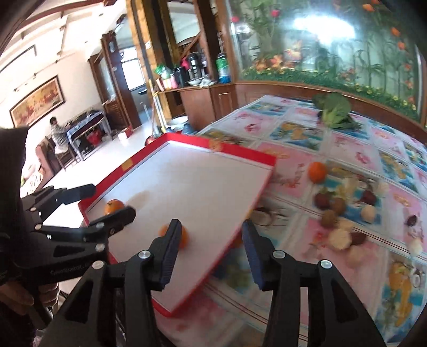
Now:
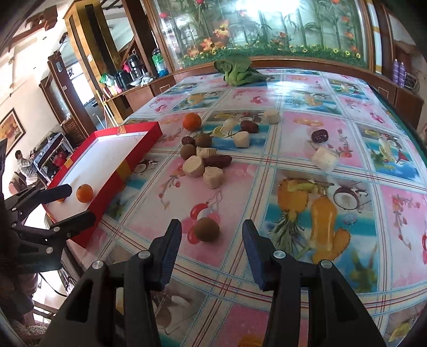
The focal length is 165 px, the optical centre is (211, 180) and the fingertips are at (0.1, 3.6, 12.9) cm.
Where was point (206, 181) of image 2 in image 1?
[354, 261]
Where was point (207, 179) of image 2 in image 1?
[357, 261]
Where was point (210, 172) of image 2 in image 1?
[357, 253]
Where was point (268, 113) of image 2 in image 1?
[380, 184]
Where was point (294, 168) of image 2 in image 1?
[398, 251]
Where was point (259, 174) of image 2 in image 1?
[381, 256]
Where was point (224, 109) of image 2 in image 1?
[338, 161]
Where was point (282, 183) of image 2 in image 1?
[392, 266]
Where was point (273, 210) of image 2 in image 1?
[386, 289]
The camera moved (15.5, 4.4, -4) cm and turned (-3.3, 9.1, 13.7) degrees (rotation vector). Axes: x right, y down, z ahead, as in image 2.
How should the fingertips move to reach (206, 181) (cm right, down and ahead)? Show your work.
In image 1: (354, 261)
Lens distortion: too large to triangulate
Depth by eye: about 18.1 cm
Right of the camera = (x - centre x) * depth / focal length = (206 - 211) * 18.1 / 165 = -0.5 cm
Down from the camera = (y - centre y) * depth / focal length = (181 - 180) * 18.1 / 165 = 0.1 cm
From the fingertips = (right, down, depth) - fingertips = (-0.5, 0.1, 18.1) - (0.1, 3.6, 12.9) = (-0.6, -3.5, 5.2) cm
Would closing now pinch that exact spot? no
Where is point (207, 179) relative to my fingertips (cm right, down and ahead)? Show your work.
In image 1: (357, 261)
Lens distortion: too large to triangulate
Depth by eye: about 17.8 cm
Right of the camera = (x - centre x) * depth / focal length = (207 - 211) * 17.8 / 165 = -0.4 cm
Down from the camera = (y - centre y) * depth / focal length = (179 - 180) * 17.8 / 165 = -0.1 cm
From the fingertips = (right, down, depth) - fingertips = (-0.4, -0.1, 17.8) - (0.1, 3.6, 12.9) = (-0.5, -3.7, 4.9) cm
Would closing now pinch that exact spot? no
